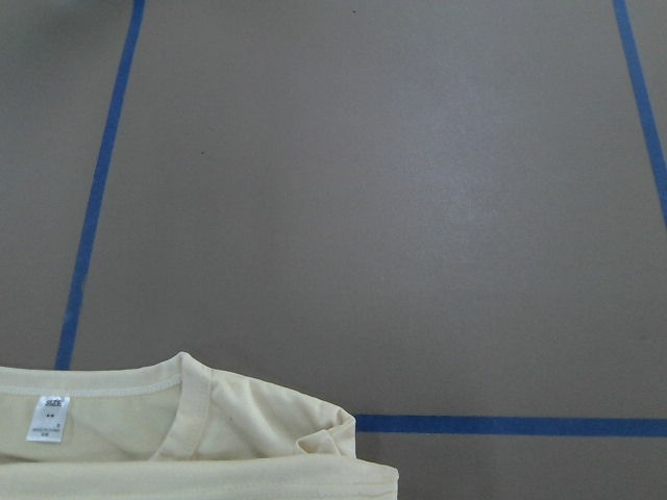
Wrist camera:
Operator: What's the depth to point column 617, row 271?
Robot: 31 cm.
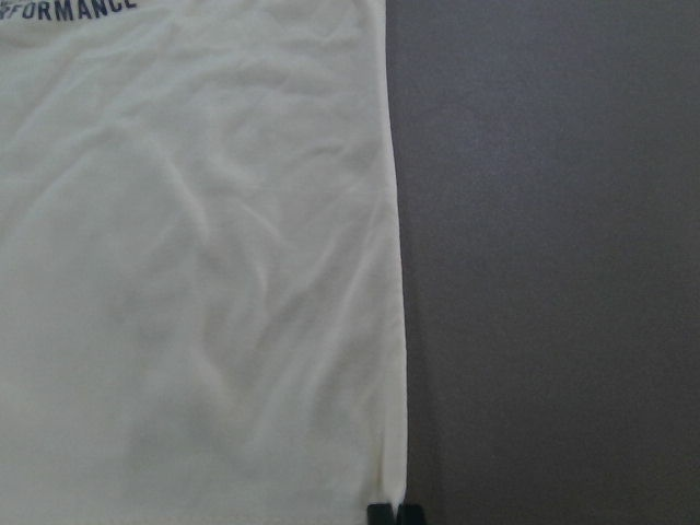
Operator: What's the depth to point column 663, row 279?
Robot: 19 cm.
